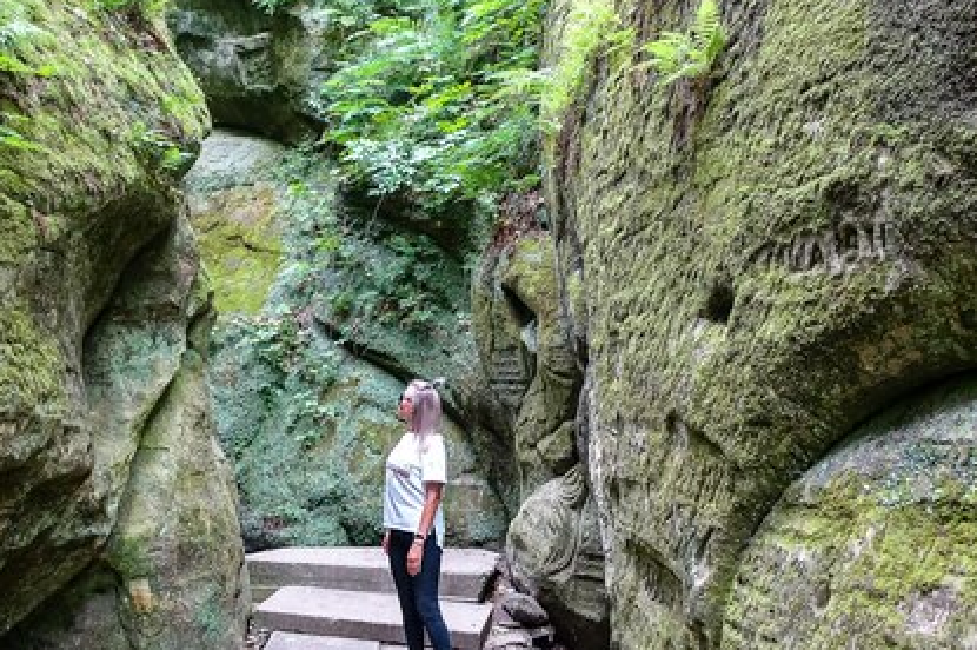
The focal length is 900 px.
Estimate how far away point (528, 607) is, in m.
7.29
